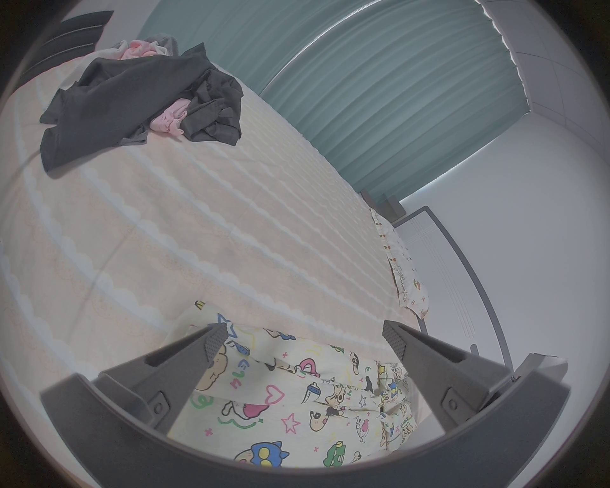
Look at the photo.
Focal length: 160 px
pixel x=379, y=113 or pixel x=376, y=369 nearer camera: pixel x=376, y=369
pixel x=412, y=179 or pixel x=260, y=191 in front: pixel x=260, y=191
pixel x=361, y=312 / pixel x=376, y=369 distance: 14cm
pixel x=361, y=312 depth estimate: 38cm
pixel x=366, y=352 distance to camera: 32cm
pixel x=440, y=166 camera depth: 128cm
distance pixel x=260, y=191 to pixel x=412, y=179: 177cm
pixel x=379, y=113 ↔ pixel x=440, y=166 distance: 85cm
